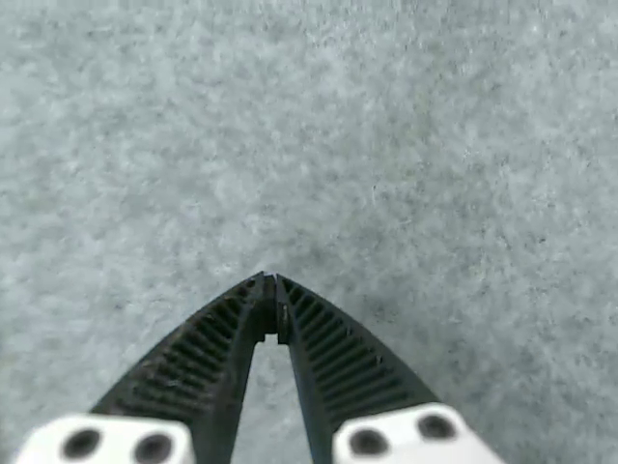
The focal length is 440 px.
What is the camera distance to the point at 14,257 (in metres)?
0.165

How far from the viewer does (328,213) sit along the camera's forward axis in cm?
17.1

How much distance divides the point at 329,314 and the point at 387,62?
114 millimetres

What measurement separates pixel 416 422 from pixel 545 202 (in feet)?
0.435

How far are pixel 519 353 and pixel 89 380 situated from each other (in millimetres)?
160

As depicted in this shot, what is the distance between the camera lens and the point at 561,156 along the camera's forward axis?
17.9 cm

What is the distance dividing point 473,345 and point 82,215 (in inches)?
6.21

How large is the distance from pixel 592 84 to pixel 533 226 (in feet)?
0.217

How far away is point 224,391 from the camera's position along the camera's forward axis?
0.092 m

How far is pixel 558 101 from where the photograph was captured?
181mm

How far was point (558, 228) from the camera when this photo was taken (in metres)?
0.176

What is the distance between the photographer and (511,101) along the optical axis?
18.0 cm

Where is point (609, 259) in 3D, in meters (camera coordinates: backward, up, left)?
(-0.175, -0.013, -0.122)

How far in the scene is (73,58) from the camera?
17.5 cm

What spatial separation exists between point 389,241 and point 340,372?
8.5 centimetres

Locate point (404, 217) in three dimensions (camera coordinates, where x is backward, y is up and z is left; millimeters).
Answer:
(-173, 4, -39)

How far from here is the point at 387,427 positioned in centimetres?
7.6

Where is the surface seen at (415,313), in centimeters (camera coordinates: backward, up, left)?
(-16.9, -3.3, -4.3)
